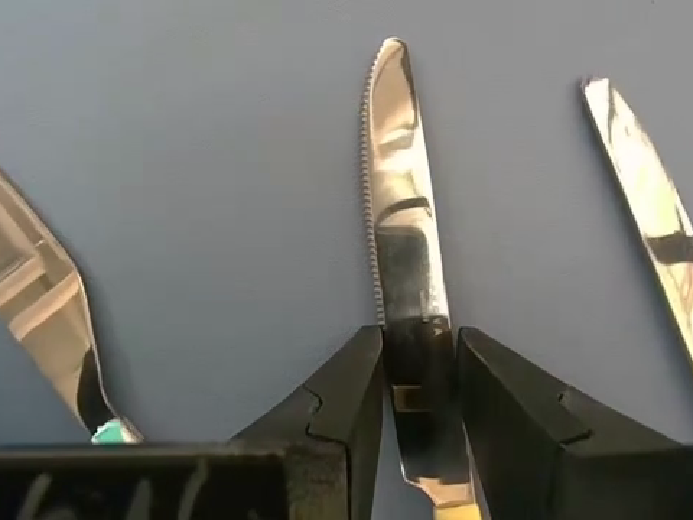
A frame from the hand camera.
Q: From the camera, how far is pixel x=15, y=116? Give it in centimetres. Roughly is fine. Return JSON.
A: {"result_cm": 10}
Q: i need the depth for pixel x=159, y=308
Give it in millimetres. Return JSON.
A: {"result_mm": 104}
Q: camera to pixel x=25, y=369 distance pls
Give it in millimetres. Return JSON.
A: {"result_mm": 104}
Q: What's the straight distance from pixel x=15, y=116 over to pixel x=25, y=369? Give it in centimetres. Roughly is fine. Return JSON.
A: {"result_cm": 5}
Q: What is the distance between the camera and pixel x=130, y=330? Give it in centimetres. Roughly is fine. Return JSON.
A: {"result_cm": 10}
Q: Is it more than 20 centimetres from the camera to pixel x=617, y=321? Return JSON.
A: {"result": false}
